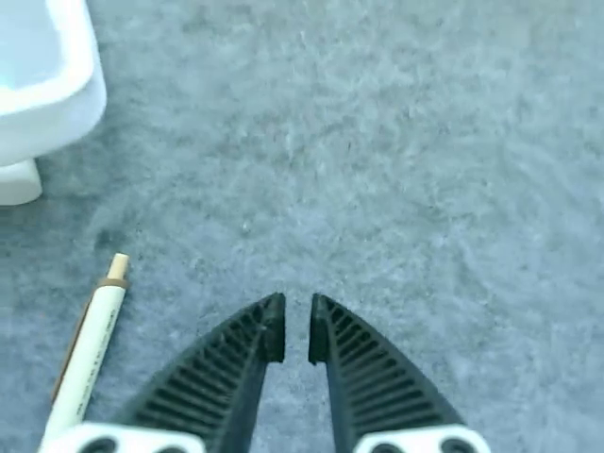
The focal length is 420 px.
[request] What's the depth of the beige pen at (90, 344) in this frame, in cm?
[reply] It's 16.0 cm away.
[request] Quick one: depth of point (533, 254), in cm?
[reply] 18.5 cm, roughly.
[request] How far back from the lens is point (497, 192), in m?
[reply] 0.193 m.
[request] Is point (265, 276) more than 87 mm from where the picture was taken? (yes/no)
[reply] Yes
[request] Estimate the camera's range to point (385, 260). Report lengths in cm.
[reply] The camera is 18.2 cm from point (385, 260).
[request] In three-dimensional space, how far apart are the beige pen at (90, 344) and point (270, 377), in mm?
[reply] roughly 69 mm
